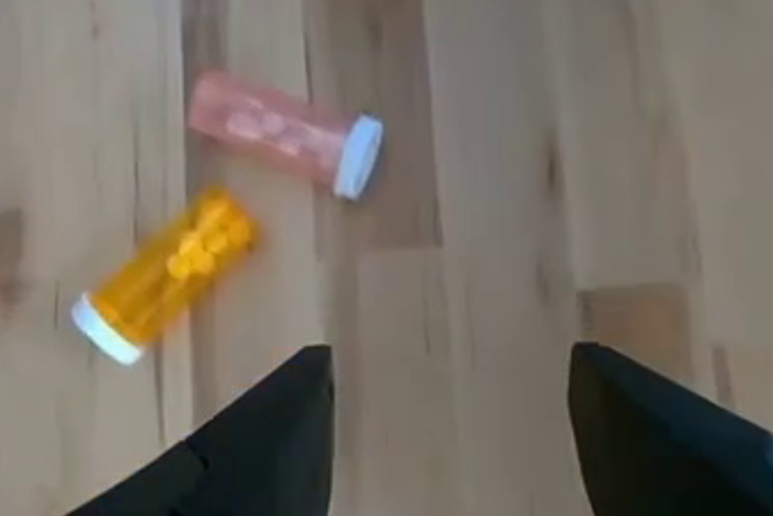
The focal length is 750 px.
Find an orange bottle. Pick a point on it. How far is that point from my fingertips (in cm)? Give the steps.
Where the fingertips would meet: pixel (467, 374), depth ≈ 10.9 cm
Orange bottle: pixel (170, 274), depth ≈ 24.0 cm
Ahead = object depth - fingertip depth = 24.0 - 10.9 = 13.1 cm
Right of the fingertips ≈ -8.3 cm
Down from the fingertips ≈ -1.0 cm
Distance = √(ahead² + right² + down²) = √(13.1² + (-8.3)² + (-1.0)²) = 15.5 cm
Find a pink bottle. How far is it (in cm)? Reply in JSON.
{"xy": [283, 129], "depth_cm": 25.5}
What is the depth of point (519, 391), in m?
0.246
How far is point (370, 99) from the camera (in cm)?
26.2
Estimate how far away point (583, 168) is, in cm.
25.8
